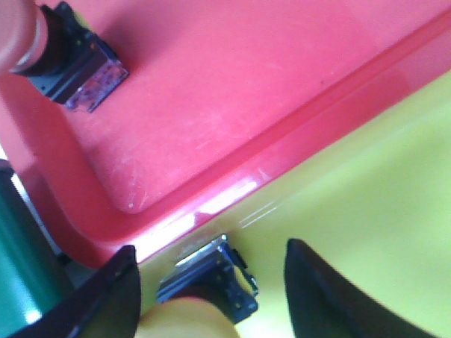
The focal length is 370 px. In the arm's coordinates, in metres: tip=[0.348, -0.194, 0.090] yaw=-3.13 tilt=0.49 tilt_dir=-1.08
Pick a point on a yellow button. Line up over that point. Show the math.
Yellow button: pixel (198, 321)
Going straight down, the gripper lands at: (252, 241)
Gap right in the image ≈ -0.004 m
Gap up in the image ≈ -0.013 m
Image right, in the arm's axes = (cos(yaw), sin(yaw)) = (cos(-3.13), sin(-3.13)) = (-1.000, -0.012)
Image up, in the arm's axes = (-sin(yaw), cos(yaw)) = (0.012, -1.000)
Move = gap right · image right + gap up · image up = -0.004 · (-1.000, -0.012) + (-0.013) · (0.012, -1.000) = (0.004, 0.013) m
New position = tip + move = (0.348, -0.194) + (0.004, 0.013) = (0.352, -0.181) m
Length of the move = √(0.004² + 0.013²) = 0.014 m
Lined up before moving (within 0.02 m)? 0.014 < 0.02, so yes
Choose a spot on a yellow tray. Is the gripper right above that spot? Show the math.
Yellow tray: pixel (361, 194)
Going straight down, the gripper lands at: (252, 241)
Gap right in the image ≈ 0.053 m
Gap up in the image ≈ 0.023 m
Image right, in the arm's axes = (cos(yaw), sin(yaw)) = (cos(-3.13), sin(-3.13)) = (-1.000, -0.012)
Image up, in the arm's axes = (-sin(yaw), cos(yaw)) = (0.012, -1.000)
Move = gap right · image right + gap up · image up = 0.053 · (-1.000, -0.012) + 0.023 · (0.012, -1.000) = (-0.053, -0.024) m
New position = tip + move = (0.348, -0.194) + (-0.053, -0.024) = (0.295, -0.218) m
Length of the move = √((-0.053)² + (-0.024)²) = 0.058 m
Lined up (within 0.02 m)? 0.058 ≥ 0.02, so no
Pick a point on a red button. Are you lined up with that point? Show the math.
Red button: pixel (44, 45)
Going straight down, the gripper lands at: (252, 241)
Gap right in the image ≈ -0.069 m
Gap up in the image ≈ 0.083 m
Image right, in the arm's axes = (cos(yaw), sin(yaw)) = (cos(-3.13), sin(-3.13)) = (-1.000, -0.012)
Image up, in the arm's axes = (-sin(yaw), cos(yaw)) = (0.012, -1.000)
Move = gap right · image right + gap up · image up = -0.069 · (-1.000, -0.012) + 0.083 · (0.012, -1.000) = (0.070, -0.082) m
New position = tip + move = (0.348, -0.194) + (0.070, -0.082) = (0.418, -0.276) m
Length of the move = √(0.070² + (-0.082)²) = 0.108 m
Lined up (within 0.02 m)? 0.108 ≥ 0.02, so no
